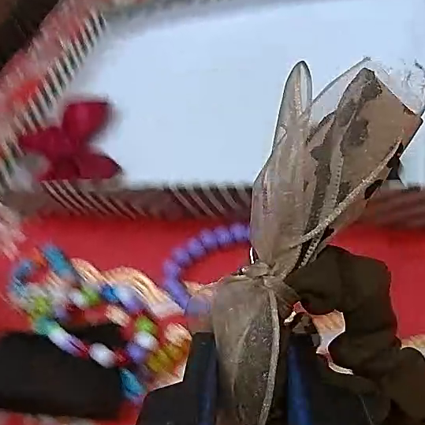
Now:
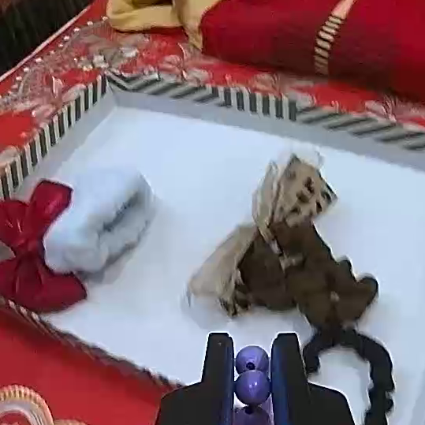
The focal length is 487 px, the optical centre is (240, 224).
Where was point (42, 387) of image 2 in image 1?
[89, 254]
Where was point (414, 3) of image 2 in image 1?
out of view
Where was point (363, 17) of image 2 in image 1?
out of view
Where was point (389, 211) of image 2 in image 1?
[366, 29]
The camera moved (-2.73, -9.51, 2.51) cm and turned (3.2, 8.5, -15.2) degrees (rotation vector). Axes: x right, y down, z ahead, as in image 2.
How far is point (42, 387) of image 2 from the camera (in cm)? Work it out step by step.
Match in image 1: (89, 254)
Lens distortion: too large to triangulate
Depth by eye ≈ 26.7 cm
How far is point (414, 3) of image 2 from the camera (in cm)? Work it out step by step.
Match in image 1: out of view, so can't triangulate
Depth by eye ≈ 39.7 cm
